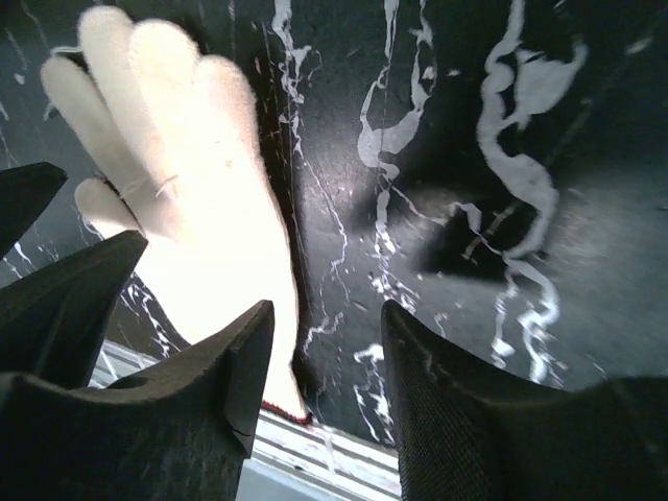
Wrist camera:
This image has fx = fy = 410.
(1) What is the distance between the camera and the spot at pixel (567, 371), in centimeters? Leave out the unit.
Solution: 15
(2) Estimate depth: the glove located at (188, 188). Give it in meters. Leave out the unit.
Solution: 0.18
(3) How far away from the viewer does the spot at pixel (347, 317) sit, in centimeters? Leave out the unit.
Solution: 19
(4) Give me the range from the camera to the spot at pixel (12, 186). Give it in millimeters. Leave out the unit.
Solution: 179
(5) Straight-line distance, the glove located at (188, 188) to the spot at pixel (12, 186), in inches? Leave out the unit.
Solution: 3
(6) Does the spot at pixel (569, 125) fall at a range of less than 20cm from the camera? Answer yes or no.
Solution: Yes
